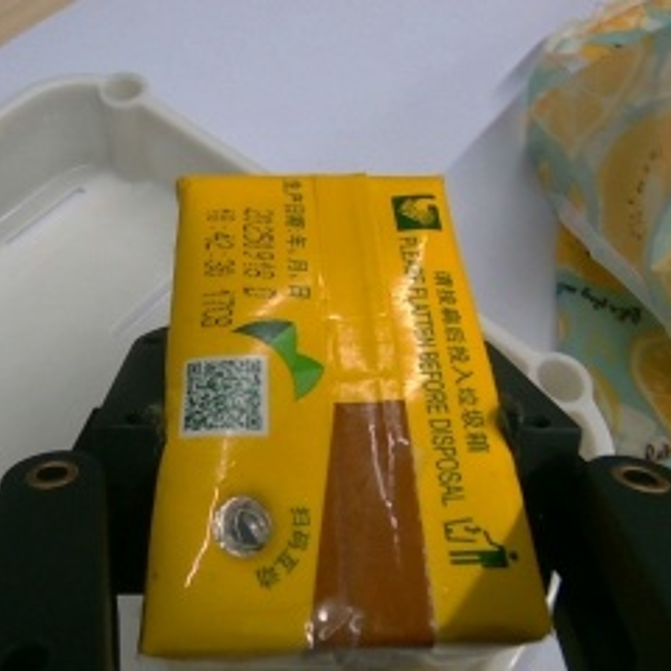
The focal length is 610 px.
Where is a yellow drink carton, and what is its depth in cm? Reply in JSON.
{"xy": [345, 420], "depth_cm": 7.8}
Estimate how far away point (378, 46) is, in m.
0.28
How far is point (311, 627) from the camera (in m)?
0.07
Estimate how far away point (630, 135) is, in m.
0.18
